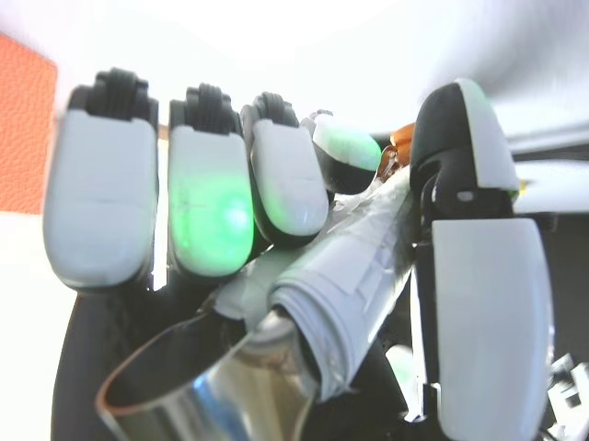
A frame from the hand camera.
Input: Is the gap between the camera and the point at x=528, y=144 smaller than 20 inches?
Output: Yes
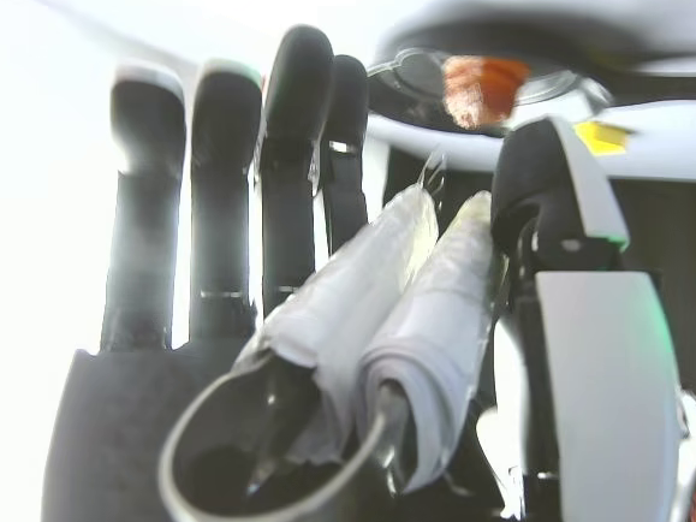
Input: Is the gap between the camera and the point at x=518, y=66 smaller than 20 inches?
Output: Yes
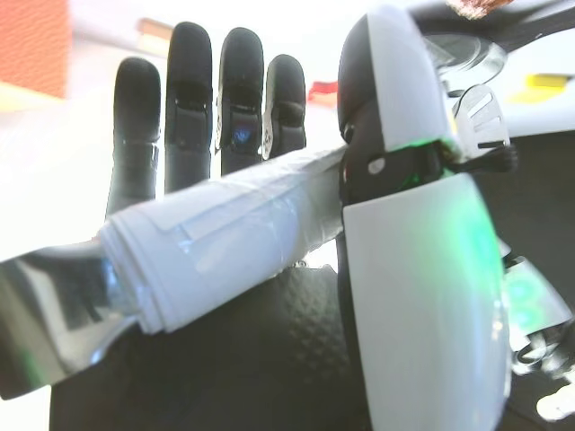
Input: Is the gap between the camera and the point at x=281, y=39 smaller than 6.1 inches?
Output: No
